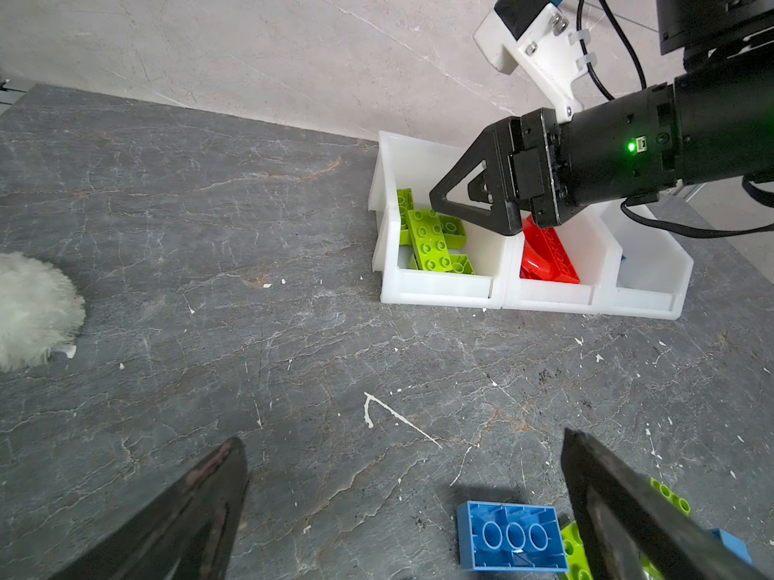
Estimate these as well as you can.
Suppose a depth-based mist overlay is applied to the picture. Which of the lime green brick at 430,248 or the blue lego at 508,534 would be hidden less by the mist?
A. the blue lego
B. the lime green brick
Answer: A.
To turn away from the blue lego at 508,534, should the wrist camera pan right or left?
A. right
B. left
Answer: B.
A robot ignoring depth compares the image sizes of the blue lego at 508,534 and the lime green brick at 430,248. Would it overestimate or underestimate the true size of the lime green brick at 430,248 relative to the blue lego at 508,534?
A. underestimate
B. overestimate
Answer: A.
